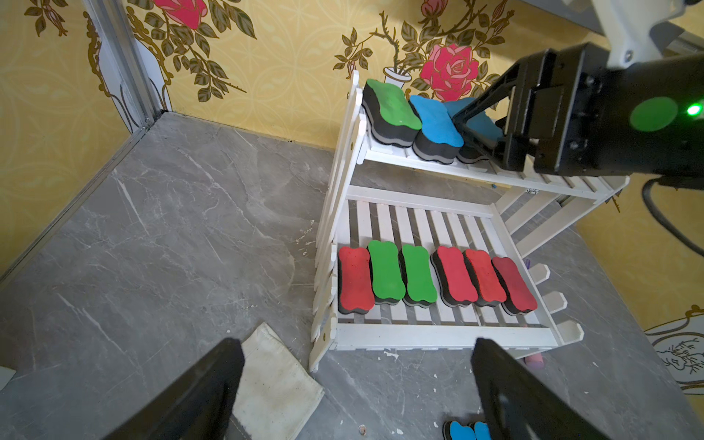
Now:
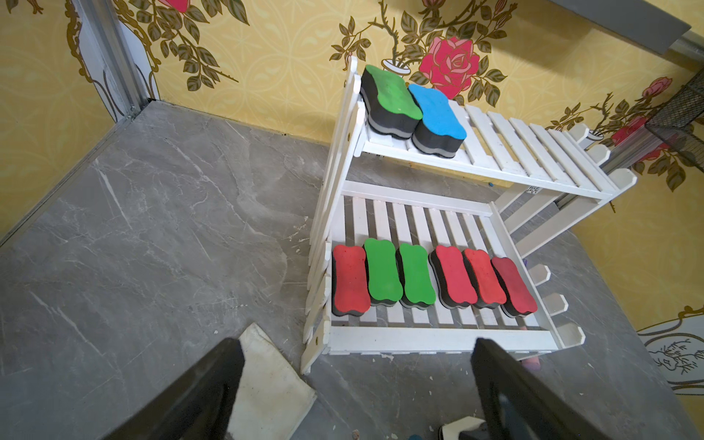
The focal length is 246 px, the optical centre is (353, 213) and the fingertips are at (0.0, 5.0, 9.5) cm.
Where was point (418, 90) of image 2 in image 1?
[418, 100]
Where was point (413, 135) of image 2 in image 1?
[413, 143]
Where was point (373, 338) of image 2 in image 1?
[377, 334]
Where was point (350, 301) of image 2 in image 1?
[355, 300]
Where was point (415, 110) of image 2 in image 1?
[415, 121]
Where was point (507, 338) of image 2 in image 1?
[508, 335]
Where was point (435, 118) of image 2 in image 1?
[433, 127]
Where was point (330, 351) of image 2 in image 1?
[337, 346]
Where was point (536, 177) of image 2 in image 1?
[530, 180]
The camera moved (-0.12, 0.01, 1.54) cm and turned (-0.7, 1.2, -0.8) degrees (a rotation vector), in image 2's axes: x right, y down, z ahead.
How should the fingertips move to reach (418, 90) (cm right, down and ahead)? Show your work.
In image 1: (418, 100)
Lens distortion: small
Corrected for the turn = (418, 100) rotated by (0.7, -1.2, 0.8) degrees = (414, 98)
Disparity in y = 98 - 90 = 8 px, too small to triangulate
Depth ≈ 21.7 cm
Right of the camera ≈ 5.7 cm
Down from the camera ≈ -10.2 cm
Offset = (right, down, depth) - fingertips = (5.7, -10.2, 21.7) - (0.0, 5.0, 9.5) = (5.7, -15.2, 12.2) cm
Is that point where the fingertips would close? no
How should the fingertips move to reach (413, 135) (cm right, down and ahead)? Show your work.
In image 1: (413, 143)
Lens distortion: small
Corrected for the turn = (413, 143) rotated by (0.7, -1.2, 0.8) degrees = (409, 141)
Disparity in y = 141 - 135 = 6 px, too small to triangulate
Depth ≈ 19.6 cm
Right of the camera ≈ 4.8 cm
Down from the camera ≈ -5.9 cm
Offset = (right, down, depth) - fingertips = (4.8, -5.9, 19.6) - (0.0, 5.0, 9.5) = (4.8, -10.9, 10.1) cm
Is that point where the fingertips would close? no
